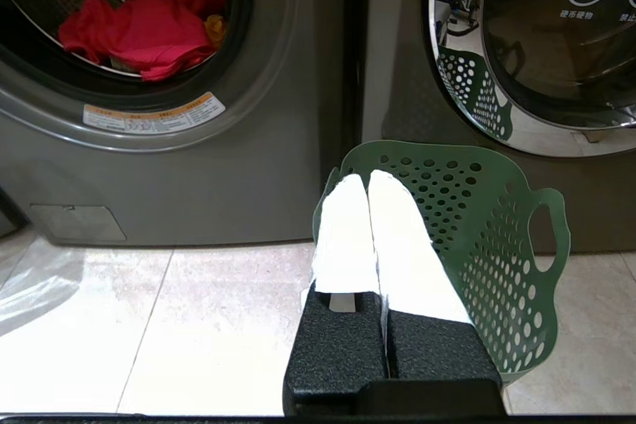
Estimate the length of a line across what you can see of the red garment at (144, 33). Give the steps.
True size ≈ 23.5 cm
Edge pixels: (68, 52), (202, 19)
Apparent size = √((202 - 68)² + (52 - 19)²) = 138 px
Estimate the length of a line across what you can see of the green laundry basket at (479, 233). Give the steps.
True size ≈ 34.7 cm
Edge pixels: (389, 141), (555, 310)
Apparent size = √((555 - 389)² + (310 - 141)²) = 237 px
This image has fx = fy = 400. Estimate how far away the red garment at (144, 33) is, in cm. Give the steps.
Depth = focal length · true size / apparent size = 400 · 23.5 / 138 = 68.1 cm
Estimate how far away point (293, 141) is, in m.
0.693
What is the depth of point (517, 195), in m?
0.622
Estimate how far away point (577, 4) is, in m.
0.496
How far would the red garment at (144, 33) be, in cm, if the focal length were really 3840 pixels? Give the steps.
Depth = focal length · true size / apparent size = 3840 · 23.5 / 138 = 653.9 cm
